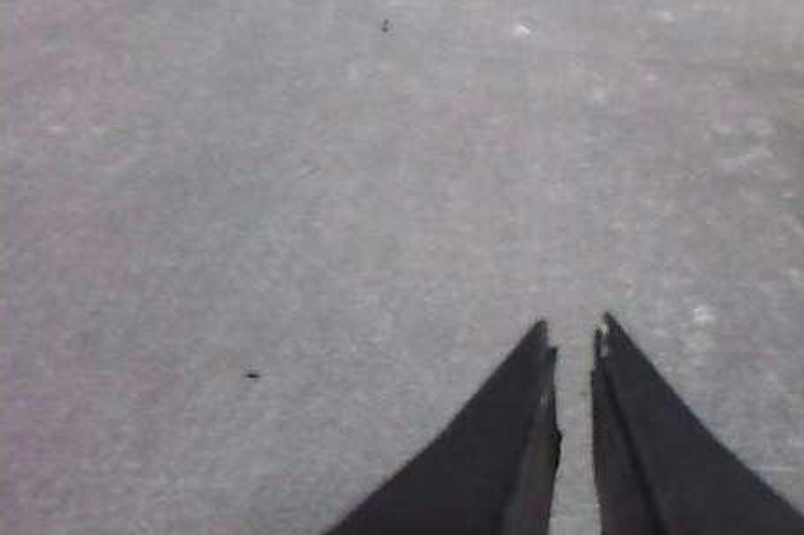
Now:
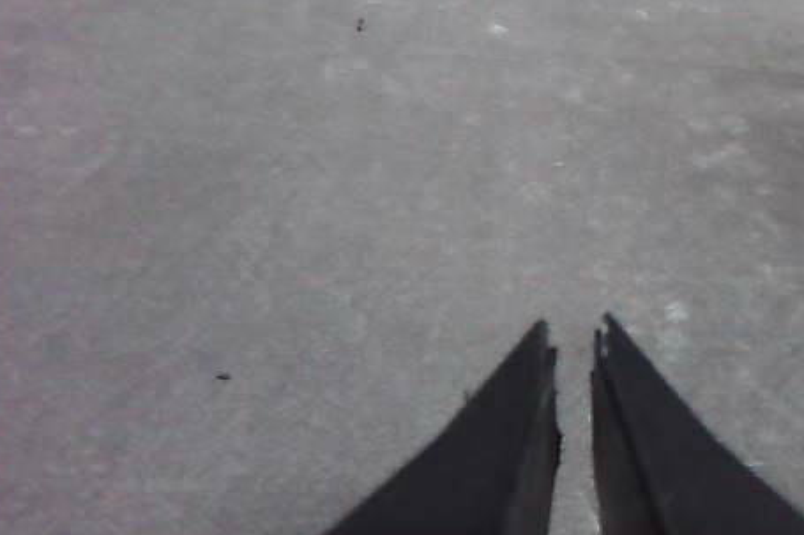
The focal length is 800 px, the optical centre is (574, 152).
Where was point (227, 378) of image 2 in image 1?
[256, 377]
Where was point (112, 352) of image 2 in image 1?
[144, 349]
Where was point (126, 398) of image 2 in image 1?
[158, 395]
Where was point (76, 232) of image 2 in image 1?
[108, 230]
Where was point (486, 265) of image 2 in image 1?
[512, 267]
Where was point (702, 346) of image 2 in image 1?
[729, 350]
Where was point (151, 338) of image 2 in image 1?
[182, 336]
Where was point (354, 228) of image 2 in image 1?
[381, 228]
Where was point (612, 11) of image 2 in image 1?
[635, 13]
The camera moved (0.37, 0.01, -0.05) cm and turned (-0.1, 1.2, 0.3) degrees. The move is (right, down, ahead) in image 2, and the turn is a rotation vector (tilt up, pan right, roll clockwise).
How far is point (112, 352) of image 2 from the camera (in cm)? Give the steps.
Match in image 1: (144, 349)
Lens distortion: small
With the camera's turn undone = (144, 349) rotated by (0.1, -1.2, -0.3) degrees = (123, 352)
Disparity in x = 123 - 112 = 11 px
Pixels from centre = 123 - 574 = -451 px
Depth = (focal length * move right - pixels from centre * move ahead) / disparity = (800 * 0.37 - (-451) * (-0.05)) / 11 = (296 - 22.55) / 11 = 273.45 / 11 = 24.9 cm
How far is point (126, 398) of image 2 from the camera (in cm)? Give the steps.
Match in image 1: (158, 395)
Lens distortion: small
With the camera's turn undone = (158, 395) rotated by (0.1, -1.2, -0.3) degrees = (138, 398)
Disparity in x = 138 - 126 = 12 px
Pixels from centre = 138 - 574 = -436 px
Depth = (focal length * move right - pixels from centre * move ahead) / disparity = (800 * 0.37 - (-436) * (-0.05)) / 12 = (296 - 21.8) / 12 = 274.2 / 12 = 22.8 cm
